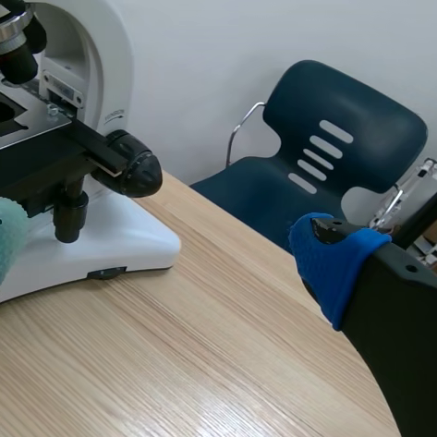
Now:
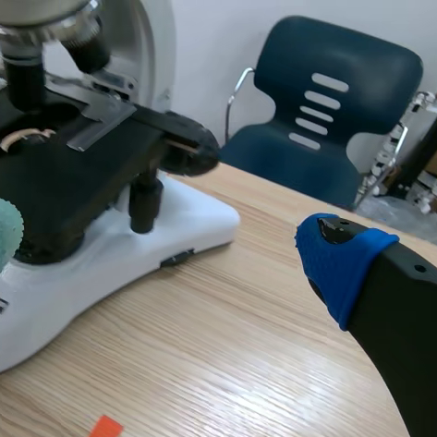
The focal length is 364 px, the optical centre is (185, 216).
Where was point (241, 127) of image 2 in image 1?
[243, 156]
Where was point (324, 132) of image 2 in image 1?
[323, 178]
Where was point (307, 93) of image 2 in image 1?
[312, 138]
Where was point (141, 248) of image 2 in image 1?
[66, 256]
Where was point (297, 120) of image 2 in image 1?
[299, 162]
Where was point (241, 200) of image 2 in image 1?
[197, 229]
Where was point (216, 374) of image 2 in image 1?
[107, 395]
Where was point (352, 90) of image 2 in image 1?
[356, 142]
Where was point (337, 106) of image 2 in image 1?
[339, 156]
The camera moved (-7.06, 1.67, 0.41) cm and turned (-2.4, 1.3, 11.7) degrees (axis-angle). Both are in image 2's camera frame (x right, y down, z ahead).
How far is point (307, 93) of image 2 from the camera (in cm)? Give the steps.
Same point in image 1: (312, 138)
Lens distortion: small
Corrected for the turn = (312, 138) rotated by (2.4, -1.3, -11.7) degrees = (284, 99)
Disparity in x = 284 - 307 = -23 px
Pixels from centre = 284 - 185 = 99 px
Depth = (focal length * move right - pixels from centre * move ahead) / disparity = (364 * (-7.06) - 99 * 0.41) / (-23) = (-2569.84 - 40.59) / (-23) = -2610.43 / (-23) = 113.5 cm
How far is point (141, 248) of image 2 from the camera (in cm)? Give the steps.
Same point in image 1: (66, 256)
Lens distortion: small
Corrected for the turn = (66, 256) rotated by (2.4, -1.3, -11.7) degrees = (67, 265)
Disparity in x = 67 - 141 = -74 px
Pixels from centre = 67 - 185 = -118 px
Depth = (focal length * move right - pixels from centre * move ahead) / disparity = (364 * (-7.06) - (-118) * 0.41) / (-74) = (-2569.84 - (-48.38)) / (-74) = -2521.46 / (-74) = 34.1 cm
